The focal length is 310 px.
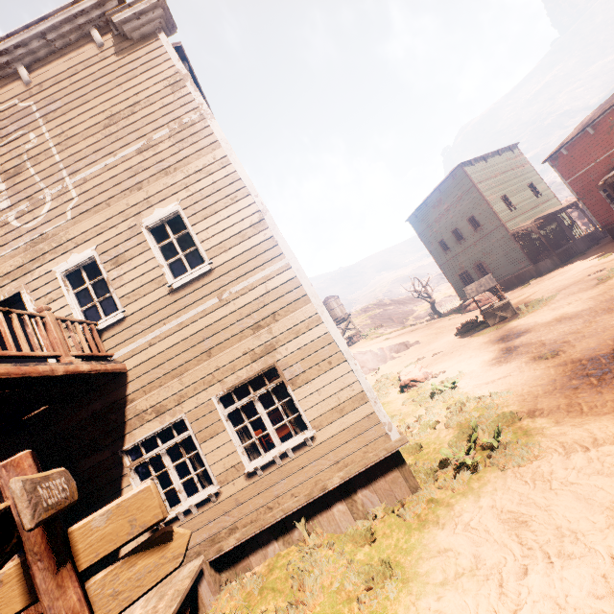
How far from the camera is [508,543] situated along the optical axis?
3.64m

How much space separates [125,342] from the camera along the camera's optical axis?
20.2 feet

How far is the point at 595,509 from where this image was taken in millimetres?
3475

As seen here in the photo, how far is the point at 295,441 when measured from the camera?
223 inches

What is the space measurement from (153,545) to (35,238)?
7.30m

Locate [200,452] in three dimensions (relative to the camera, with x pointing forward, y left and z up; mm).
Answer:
(5719, 1993, -2707)

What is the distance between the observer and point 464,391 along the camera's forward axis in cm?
912

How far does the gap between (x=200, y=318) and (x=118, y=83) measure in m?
5.96

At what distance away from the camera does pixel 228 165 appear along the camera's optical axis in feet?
21.9

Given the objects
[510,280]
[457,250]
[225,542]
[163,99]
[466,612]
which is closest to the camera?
[466,612]

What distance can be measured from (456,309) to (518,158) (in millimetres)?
16291

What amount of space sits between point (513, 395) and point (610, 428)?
8.86 feet

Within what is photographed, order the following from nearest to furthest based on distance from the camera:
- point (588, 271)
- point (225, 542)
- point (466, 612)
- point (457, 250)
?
point (466, 612) → point (225, 542) → point (588, 271) → point (457, 250)

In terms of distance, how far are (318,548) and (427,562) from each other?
191cm

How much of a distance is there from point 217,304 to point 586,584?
6.12 metres

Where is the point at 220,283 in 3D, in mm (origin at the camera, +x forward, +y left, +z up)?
(6262, 1771, 479)

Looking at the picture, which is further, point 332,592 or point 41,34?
point 41,34

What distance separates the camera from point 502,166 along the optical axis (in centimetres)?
2728

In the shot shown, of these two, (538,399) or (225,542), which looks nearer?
(225,542)

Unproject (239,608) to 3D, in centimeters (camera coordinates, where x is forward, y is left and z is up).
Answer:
(463, 102, -455)

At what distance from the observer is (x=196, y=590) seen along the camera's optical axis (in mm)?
5004

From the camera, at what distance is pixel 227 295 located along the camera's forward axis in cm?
621

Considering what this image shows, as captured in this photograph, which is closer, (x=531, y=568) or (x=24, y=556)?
(x=24, y=556)
